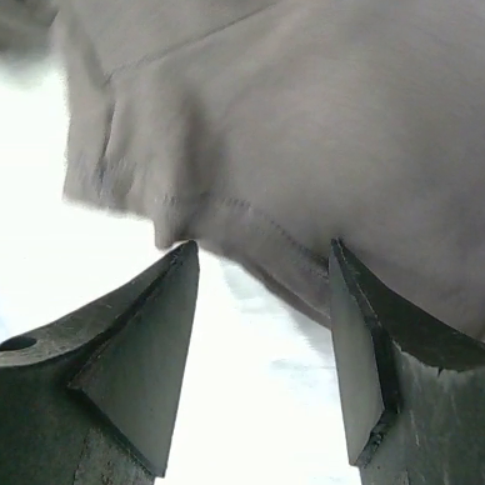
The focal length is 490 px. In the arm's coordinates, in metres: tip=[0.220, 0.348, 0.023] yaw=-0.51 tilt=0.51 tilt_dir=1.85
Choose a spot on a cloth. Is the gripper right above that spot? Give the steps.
Cloth: pixel (394, 84)
Spot straight below the gripper: (265, 247)
Gap right in the image ≈ 0.032 m
Gap up in the image ≈ 0.053 m
Image right, in the arm's axes = (cos(yaw), sin(yaw)) = (cos(-0.51), sin(-0.51)) = (0.873, -0.488)
Image up, in the arm's axes = (-sin(yaw), cos(yaw)) = (0.488, 0.873)
Move = gap right × image right + gap up × image up = 0.032 × (0.873, -0.488) + 0.053 × (0.488, 0.873) = (0.054, 0.031) m
Goal = tip + move = (0.220, 0.348) + (0.054, 0.031) = (0.274, 0.379) m
Distance to move = √(0.054² + 0.031²) = 0.062 m
Lined up (within 0.02 m)? 0.062 ≥ 0.02, so no
